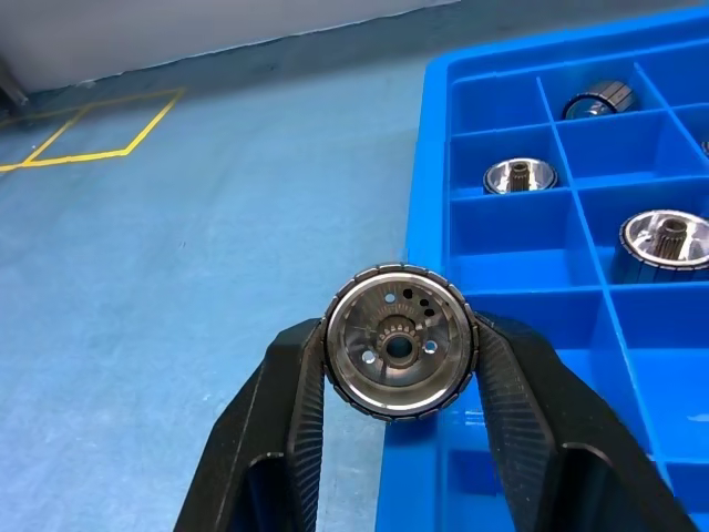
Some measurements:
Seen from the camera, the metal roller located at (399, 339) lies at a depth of 4.2 inches.
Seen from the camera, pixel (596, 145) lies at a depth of 8.8 inches.
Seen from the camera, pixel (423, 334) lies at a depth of 4.1 inches.
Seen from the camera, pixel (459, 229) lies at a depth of 8.2 inches.
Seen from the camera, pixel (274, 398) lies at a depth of 2.8 inches.
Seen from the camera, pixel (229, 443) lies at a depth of 2.6 inches.
